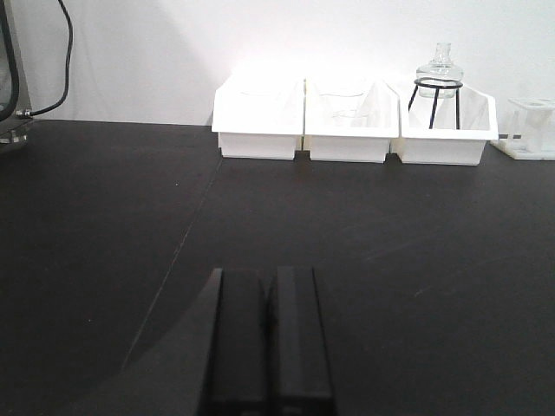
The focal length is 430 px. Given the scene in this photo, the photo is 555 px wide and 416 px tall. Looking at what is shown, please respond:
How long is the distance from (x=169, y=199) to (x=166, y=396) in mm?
546

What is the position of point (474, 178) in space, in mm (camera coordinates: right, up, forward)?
(327, 14, 683)

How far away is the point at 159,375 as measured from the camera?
2.87 inches

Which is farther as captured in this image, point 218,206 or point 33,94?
point 33,94

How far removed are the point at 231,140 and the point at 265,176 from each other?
106 mm

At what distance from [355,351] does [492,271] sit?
1.413 feet

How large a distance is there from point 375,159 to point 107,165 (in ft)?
1.488

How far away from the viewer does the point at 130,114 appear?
0.949 m

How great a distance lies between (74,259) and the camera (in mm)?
461

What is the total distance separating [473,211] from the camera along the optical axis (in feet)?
1.898

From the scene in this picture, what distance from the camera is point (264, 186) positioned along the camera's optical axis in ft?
2.114

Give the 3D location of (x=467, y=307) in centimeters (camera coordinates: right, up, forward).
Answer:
(18.5, -11.1, 39.8)

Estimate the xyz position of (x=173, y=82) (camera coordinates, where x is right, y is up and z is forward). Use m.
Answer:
(-0.201, 0.221, 0.912)

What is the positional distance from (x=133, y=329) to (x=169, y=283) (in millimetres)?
66

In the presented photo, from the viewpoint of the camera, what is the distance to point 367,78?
0.876 m

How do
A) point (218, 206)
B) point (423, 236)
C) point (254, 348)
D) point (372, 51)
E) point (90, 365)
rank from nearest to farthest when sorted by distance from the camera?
point (254, 348) < point (90, 365) < point (423, 236) < point (218, 206) < point (372, 51)

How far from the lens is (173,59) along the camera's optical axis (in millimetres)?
891

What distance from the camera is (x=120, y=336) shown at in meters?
0.359

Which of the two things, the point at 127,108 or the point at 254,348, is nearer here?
the point at 254,348

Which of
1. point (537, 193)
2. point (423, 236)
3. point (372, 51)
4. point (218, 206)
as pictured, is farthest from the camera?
point (372, 51)

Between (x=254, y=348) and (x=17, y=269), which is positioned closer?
(x=254, y=348)

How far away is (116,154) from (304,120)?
13.23 inches

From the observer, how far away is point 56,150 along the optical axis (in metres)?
0.774
